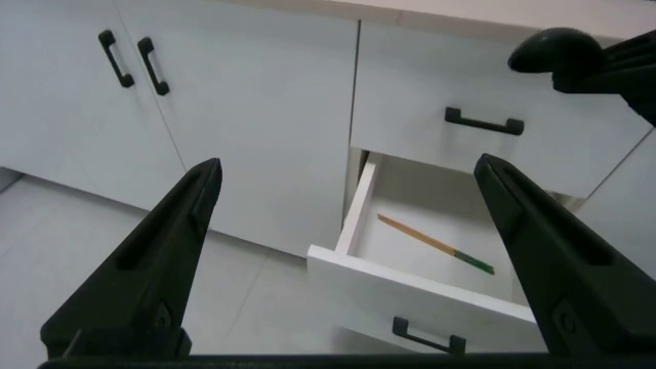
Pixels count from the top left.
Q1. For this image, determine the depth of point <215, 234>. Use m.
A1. 1.054 m or so.

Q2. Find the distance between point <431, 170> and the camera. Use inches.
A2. About 30.7 in.

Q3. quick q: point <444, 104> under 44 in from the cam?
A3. yes

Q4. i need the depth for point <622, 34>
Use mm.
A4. Around 353 mm.

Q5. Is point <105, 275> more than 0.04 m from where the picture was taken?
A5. yes

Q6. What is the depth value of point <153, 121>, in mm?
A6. That's 695 mm.

